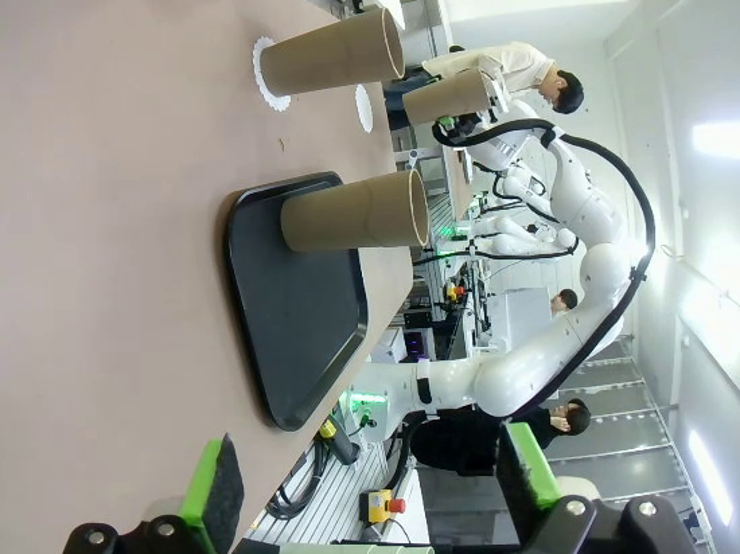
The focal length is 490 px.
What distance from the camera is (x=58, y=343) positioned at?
258 mm

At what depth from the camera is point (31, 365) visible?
23.6 centimetres

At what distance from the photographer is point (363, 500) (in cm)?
109.6

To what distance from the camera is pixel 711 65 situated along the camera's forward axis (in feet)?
8.748

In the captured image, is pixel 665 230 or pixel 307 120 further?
pixel 665 230

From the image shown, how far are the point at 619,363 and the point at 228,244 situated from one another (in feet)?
17.946

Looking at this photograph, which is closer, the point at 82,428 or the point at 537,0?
the point at 82,428

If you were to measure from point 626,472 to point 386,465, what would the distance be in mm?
3280

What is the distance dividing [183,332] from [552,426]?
2.935m

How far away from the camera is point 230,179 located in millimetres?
463

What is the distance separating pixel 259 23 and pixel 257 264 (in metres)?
0.300

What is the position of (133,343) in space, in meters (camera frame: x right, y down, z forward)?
(-0.171, 0.048, 0.322)

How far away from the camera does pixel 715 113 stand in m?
2.767

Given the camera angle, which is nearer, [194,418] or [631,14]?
[194,418]

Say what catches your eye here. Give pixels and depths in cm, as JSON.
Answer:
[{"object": "tray", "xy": [303, 308], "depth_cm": 58.6}]

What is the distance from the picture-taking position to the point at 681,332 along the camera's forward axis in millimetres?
3768

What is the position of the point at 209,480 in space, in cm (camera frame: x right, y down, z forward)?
(-4.2, 5.3, 11.4)

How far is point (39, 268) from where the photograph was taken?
0.249 m
